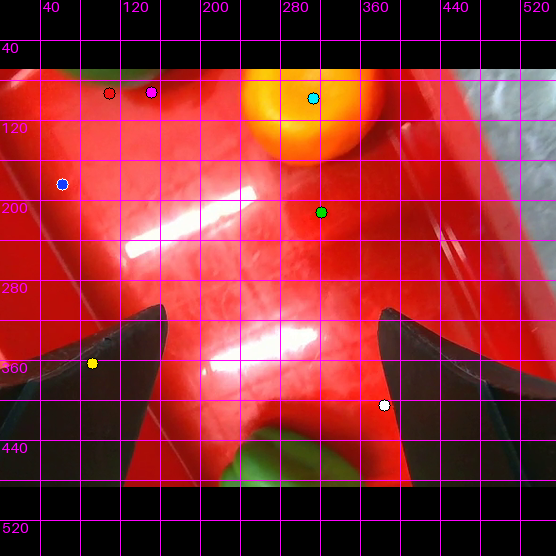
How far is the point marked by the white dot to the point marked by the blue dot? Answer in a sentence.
distance from the point marked by the white dot to the point marked by the blue dot is roughly 283mm
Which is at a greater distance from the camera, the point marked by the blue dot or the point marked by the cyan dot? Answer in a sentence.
Comparing the point marked by the blue dot with the point marked by the cyan dot, the object at greater depth is the point marked by the blue dot.
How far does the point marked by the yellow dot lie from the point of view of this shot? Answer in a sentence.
The point marked by the yellow dot sits 96mm from the camera.
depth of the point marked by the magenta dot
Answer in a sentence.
The point marked by the magenta dot sits 242mm from the camera.
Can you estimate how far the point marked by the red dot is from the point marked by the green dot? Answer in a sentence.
Measured in 3D, the distance from the point marked by the green dot to the point marked by the red dot is 165mm.
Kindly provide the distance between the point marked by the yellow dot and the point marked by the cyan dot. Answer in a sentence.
A string stretched from the point marked by the yellow dot to the point marked by the cyan dot would measure 147mm.
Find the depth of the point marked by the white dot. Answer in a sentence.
The point marked by the white dot is at a depth of 261mm.
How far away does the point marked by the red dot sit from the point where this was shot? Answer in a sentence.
Seen from the camera, the point marked by the red dot lies at a depth of 248mm.
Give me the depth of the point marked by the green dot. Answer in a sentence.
The distance between the camera and the point marked by the green dot comes out to 239mm.
